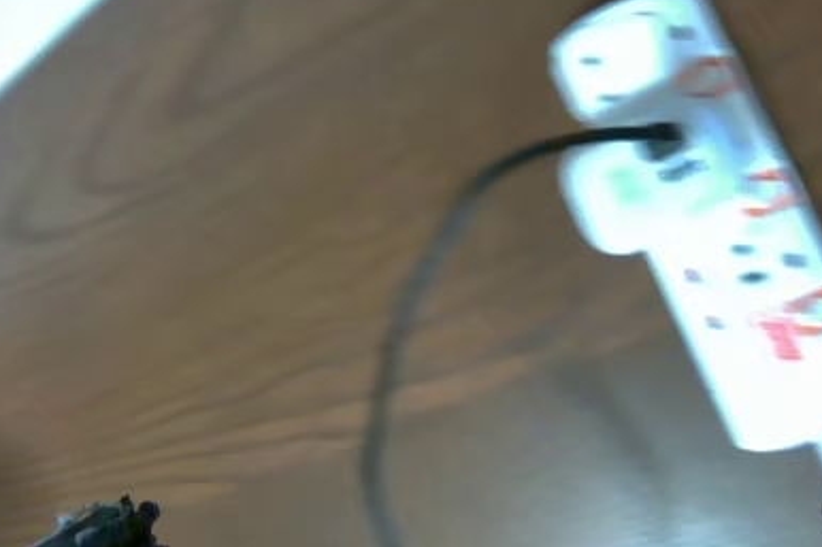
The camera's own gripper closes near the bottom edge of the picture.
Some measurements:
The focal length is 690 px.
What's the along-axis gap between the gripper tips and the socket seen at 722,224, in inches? 8.1 inches
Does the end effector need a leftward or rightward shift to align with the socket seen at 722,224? right
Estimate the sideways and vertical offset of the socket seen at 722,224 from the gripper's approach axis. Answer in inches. 4.2 inches to the right; 1.1 inches down
